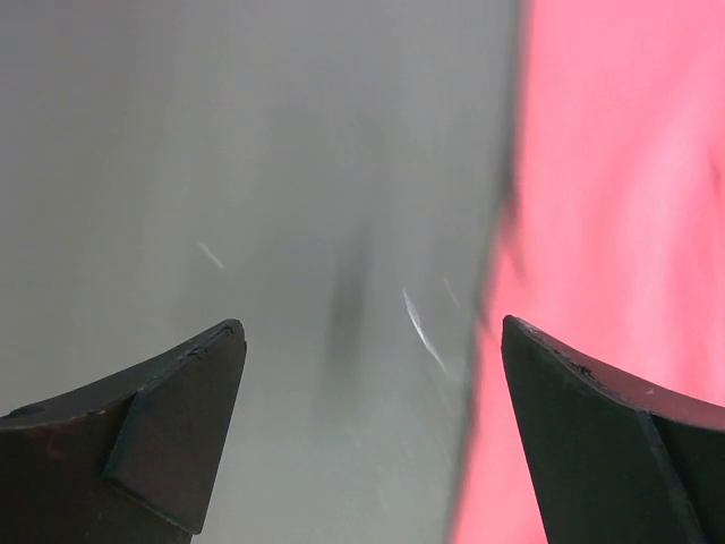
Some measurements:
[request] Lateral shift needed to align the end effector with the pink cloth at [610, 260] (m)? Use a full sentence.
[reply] The left/right gap between the gripper fingers and the pink cloth at [610, 260] measures 0.133 m to the right.
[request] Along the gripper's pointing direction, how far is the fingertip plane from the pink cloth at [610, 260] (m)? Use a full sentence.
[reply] The forward offset of the pink cloth at [610, 260] from the gripper's fingertips along the approach axis is 0.083 m.
